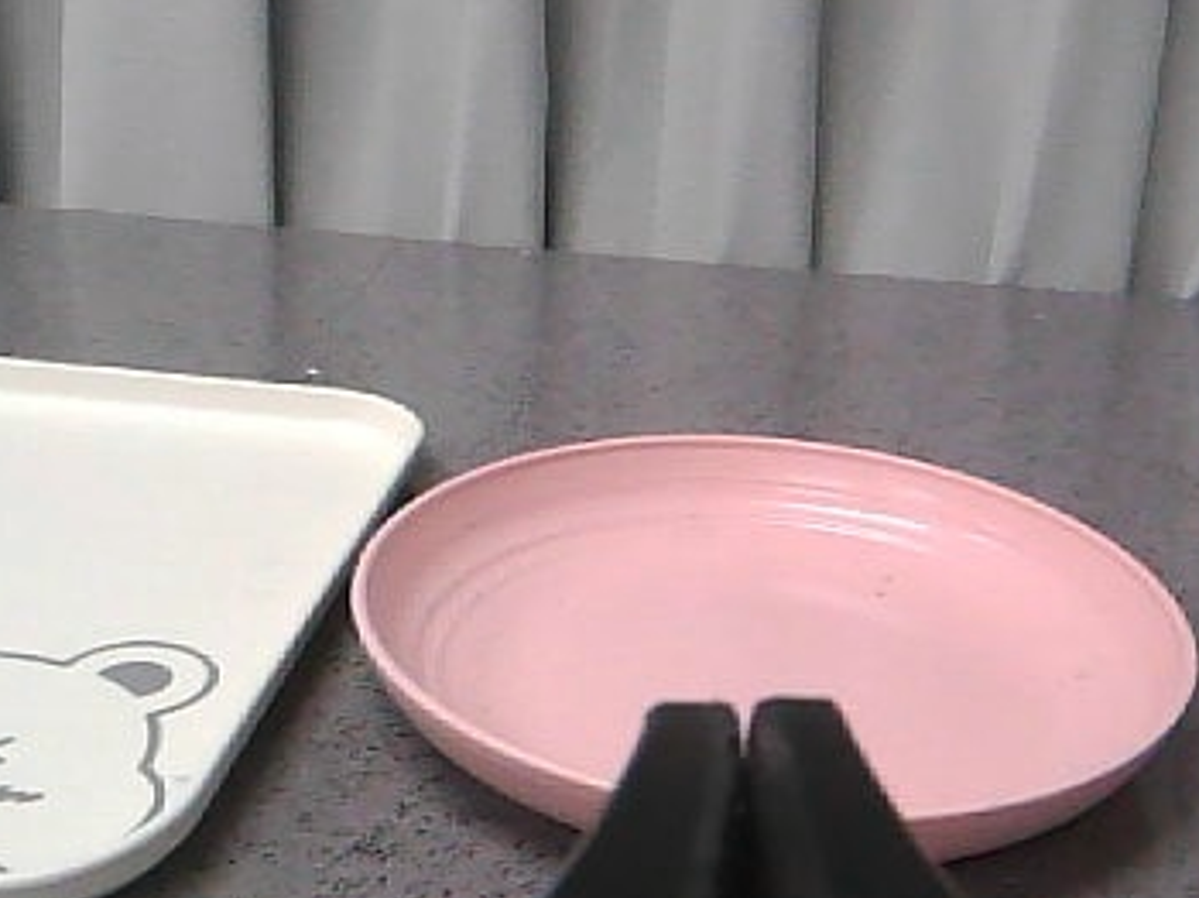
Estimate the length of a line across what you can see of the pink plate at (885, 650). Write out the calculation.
Physical size ~ 19.0 cm
Edges: (355, 601), (1194, 680)
Apparent size = sqrt((1194 - 355)**2 + (680 - 601)**2) = 843 px
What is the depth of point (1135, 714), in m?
0.382
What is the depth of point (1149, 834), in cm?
37.0
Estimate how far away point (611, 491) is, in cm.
47.9
